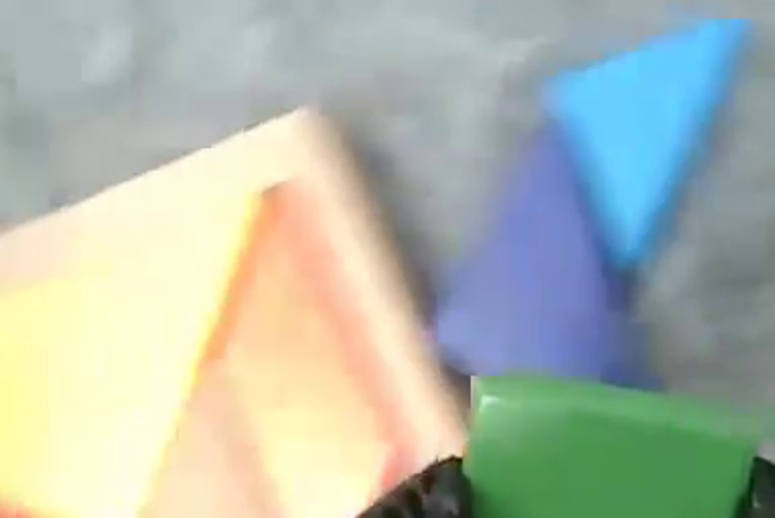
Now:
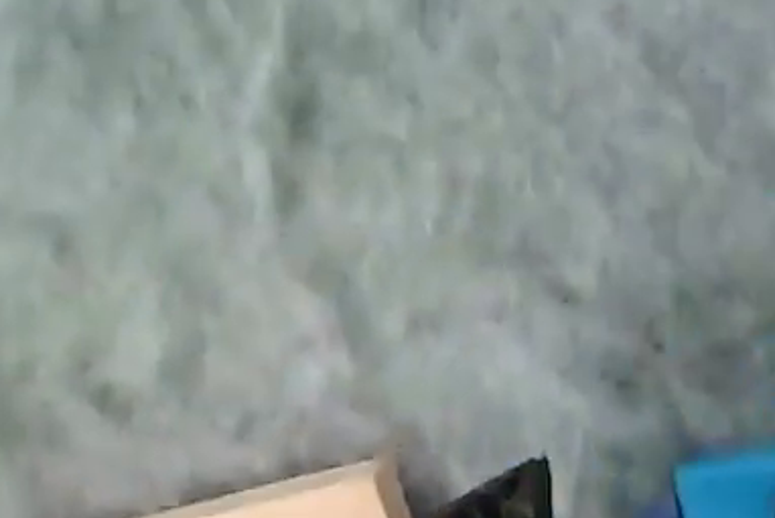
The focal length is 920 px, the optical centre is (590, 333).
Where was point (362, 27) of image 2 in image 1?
out of view
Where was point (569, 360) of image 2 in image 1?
[459, 4]
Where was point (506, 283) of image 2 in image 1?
out of view
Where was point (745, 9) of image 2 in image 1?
out of view
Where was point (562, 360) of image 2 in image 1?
[454, 5]
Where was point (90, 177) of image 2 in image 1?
out of view
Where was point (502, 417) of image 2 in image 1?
[408, 64]
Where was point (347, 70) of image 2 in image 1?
out of view
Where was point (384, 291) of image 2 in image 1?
out of view
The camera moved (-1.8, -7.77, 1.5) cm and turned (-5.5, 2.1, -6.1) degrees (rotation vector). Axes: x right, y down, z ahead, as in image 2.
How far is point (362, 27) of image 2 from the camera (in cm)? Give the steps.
Match in image 1: out of view, so can't triangulate
Estimated depth ≈ 12.9 cm
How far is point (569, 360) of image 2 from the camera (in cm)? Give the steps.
Match in image 1: (459, 4)
Lens distortion: small
Without the rotation = (459, 4) rotated by (5.5, -2.1, 6.1) degrees = (461, -116)
Disparity in y = -116 − 360 = -476 px
Pixels from centre = -116 − 333 = -449 px
Depth = (focal length × move down − pixels from centre × move ahead) / disparity = (920 × (-7.77) − (-449) × 1.5) / (-476) = (-7148.4 − (-673.5)) / (-476) = -6474.9 / (-476) = 13.6 cm
